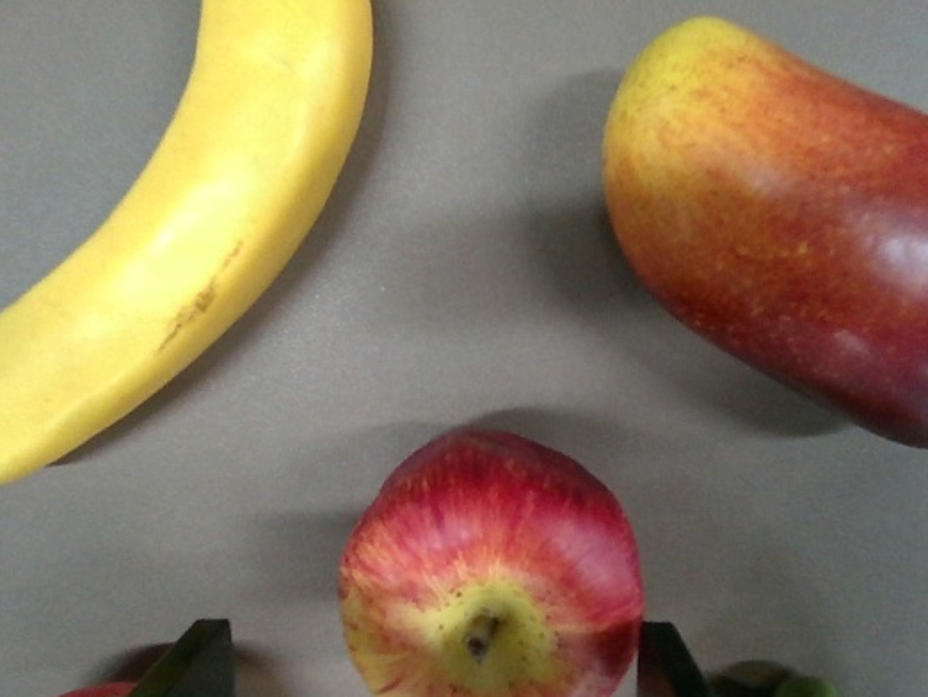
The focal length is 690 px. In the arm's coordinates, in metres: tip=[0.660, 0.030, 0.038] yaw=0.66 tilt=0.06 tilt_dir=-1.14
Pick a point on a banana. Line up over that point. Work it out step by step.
Banana: at (173, 267)
Where the gripper would land: (435, 659)
Error right in the image ≈ -0.057 m
Error up in the image ≈ 0.093 m
Image right, in the arm's axes = (cos(yaw), sin(yaw)) = (cos(0.66), sin(0.66)) = (0.790, 0.613)
Image up, in the arm's axes = (-sin(yaw), cos(yaw)) = (-0.613, 0.790)
Move = error right * image right + error up * image up = -0.057 * (0.790, 0.613) + 0.093 * (-0.613, 0.790) = (-0.102, 0.039) m
Target = tip + move = (0.660, 0.030) + (-0.102, 0.039) = (0.558, 0.069) m
Length of the move = sqrt((-0.102)^2 + 0.039^2) = 0.109 m
Lined up before moving (within 0.02 m)? 0.109 >= 0.02, so no
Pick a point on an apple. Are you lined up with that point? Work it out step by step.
Apple: at (491, 585)
Where the gripper would land: (435, 659)
Error right in the image ≈ 0.014 m
Error up in the image ≈ 0.027 m
Image right, in the arm's axes = (cos(yaw), sin(yaw)) = (cos(0.66), sin(0.66)) = (0.790, 0.613)
Image up, in the arm's axes = (-sin(yaw), cos(yaw)) = (-0.613, 0.790)
Move = error right * image right + error up * image up = 0.014 * (0.790, 0.613) + 0.027 * (-0.613, 0.790) = (-0.005, 0.030) m
Target = tip + move = (0.660, 0.030) + (-0.005, 0.030) = (0.655, 0.060) m
Length of the move = sqrt((-0.005)^2 + 0.030^2) = 0.030 m
Lined up (within 0.02 m)? 0.030 >= 0.02, so no
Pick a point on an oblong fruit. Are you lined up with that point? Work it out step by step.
Oblong fruit: at (829, 233)
Where the gripper would land: (435, 659)
Error right in the image ≈ 0.081 m
Error up in the image ≈ 0.096 m
Image right, in the arm's axes = (cos(yaw), sin(yaw)) = (cos(0.66), sin(0.66)) = (0.790, 0.613)
Image up, in the arm's axes = (-sin(yaw), cos(yaw)) = (-0.613, 0.790)
Move = error right * image right + error up * image up = 0.081 * (0.790, 0.613) + 0.096 * (-0.613, 0.790) = (0.005, 0.125) m
Target = tip + move = (0.660, 0.030) + (0.005, 0.125) = (0.665, 0.155) m
Length of the move = sqrt(0.005^2 + 0.125^2) = 0.125 m
Lined up (within 0.02 m)? 0.125 >= 0.02, so no
